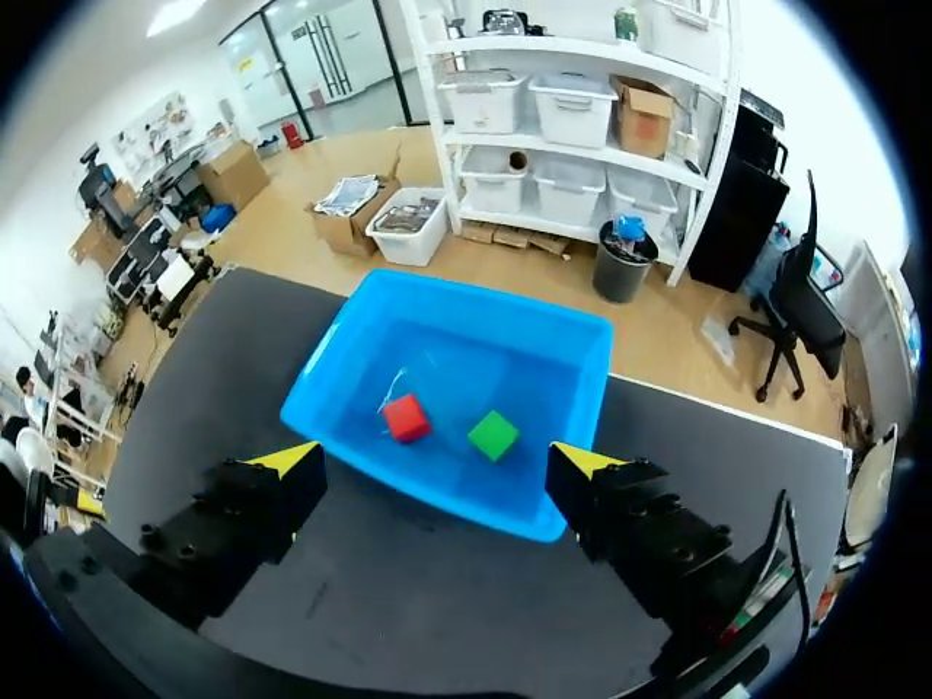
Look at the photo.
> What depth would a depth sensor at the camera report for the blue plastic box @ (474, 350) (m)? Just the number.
0.300
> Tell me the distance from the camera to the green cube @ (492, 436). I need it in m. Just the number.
0.230
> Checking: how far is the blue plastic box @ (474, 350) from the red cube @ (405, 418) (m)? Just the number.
0.098
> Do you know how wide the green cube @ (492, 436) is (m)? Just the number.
0.030
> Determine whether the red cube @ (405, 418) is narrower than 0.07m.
yes
